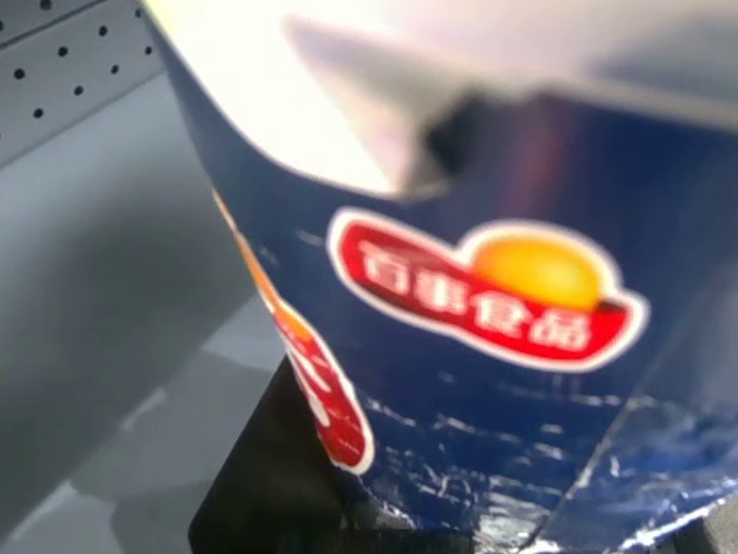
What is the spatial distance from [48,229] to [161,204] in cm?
4.8

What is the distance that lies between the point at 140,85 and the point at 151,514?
0.789 ft

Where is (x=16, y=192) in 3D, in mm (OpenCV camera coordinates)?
(-160, -39, 285)

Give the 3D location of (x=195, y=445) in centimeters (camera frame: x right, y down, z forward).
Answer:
(-6.4, 6.3, 22.4)

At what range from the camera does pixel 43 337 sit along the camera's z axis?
24.2cm

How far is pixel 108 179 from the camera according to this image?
298mm

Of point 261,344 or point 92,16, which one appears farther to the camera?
point 92,16

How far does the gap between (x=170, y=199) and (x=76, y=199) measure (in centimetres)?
4.0

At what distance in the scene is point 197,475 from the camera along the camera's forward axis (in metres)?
0.218

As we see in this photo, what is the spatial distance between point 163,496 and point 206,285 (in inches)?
3.65

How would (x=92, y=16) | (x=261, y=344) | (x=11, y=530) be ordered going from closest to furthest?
1. (x=11, y=530)
2. (x=261, y=344)
3. (x=92, y=16)

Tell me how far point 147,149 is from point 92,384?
13.5 cm

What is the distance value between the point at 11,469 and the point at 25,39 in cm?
19.3

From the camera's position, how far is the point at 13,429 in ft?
0.720

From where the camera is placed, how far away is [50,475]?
21.2 centimetres

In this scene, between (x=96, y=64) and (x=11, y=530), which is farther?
(x=96, y=64)

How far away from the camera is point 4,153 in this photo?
0.981 ft

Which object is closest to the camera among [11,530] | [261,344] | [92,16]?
[11,530]

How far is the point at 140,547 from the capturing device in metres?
0.201

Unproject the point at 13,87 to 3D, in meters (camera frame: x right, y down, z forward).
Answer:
(-0.164, -0.088, 0.290)

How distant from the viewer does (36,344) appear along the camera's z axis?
240 millimetres

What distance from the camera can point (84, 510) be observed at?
0.675 ft

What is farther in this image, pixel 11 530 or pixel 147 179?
pixel 147 179
